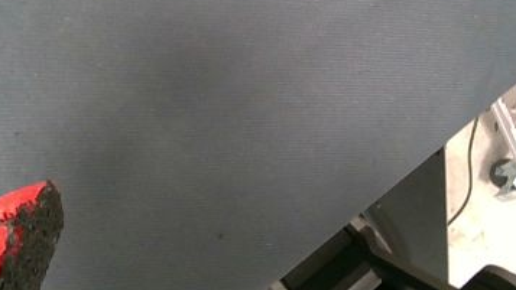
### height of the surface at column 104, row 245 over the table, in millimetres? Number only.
0

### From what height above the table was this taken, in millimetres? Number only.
169

